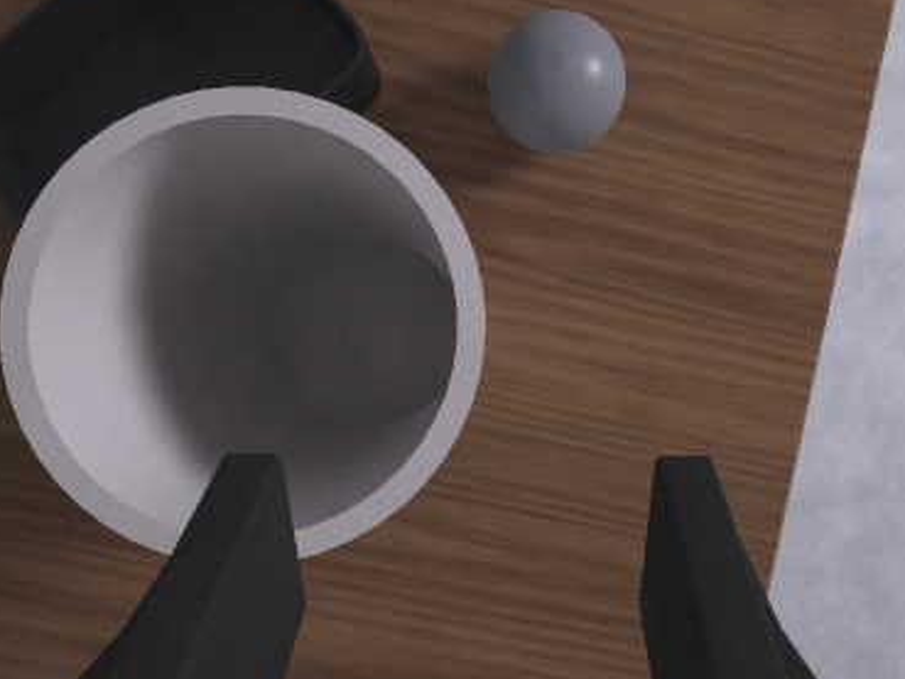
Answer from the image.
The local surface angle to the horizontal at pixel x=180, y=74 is 0 degrees.
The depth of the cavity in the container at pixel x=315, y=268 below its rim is 0.125 m.
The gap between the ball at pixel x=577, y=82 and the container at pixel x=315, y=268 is 0.040 m.
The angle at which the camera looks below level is 87 degrees.
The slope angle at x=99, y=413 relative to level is 89 degrees.
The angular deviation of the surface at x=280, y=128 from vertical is 2 degrees.
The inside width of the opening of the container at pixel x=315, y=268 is 0.071 m.
